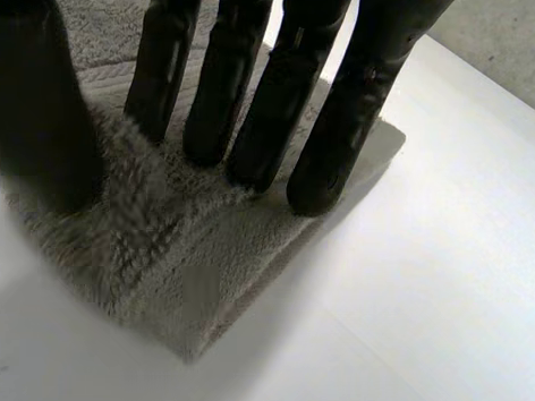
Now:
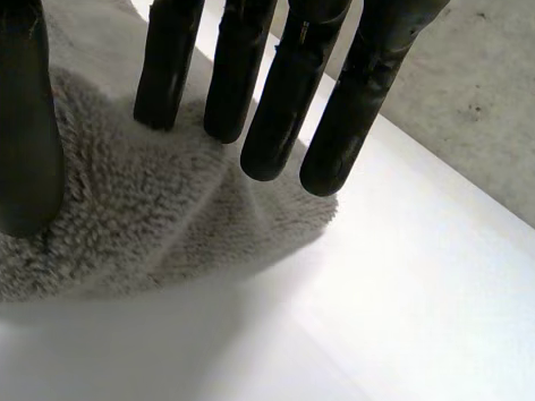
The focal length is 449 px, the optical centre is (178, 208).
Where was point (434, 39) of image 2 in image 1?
out of view
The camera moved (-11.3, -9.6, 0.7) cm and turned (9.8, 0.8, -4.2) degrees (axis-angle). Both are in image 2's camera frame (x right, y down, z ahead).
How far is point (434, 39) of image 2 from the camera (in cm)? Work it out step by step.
Match in image 1: out of view, so can't triangulate
Depth: about 59.9 cm
